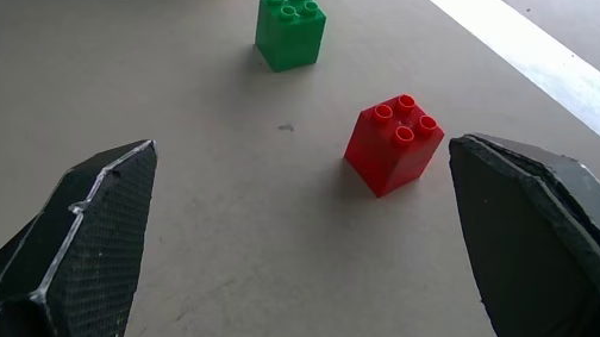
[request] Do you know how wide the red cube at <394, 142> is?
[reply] About 0.046 metres
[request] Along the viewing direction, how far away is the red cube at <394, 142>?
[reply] About 0.214 metres
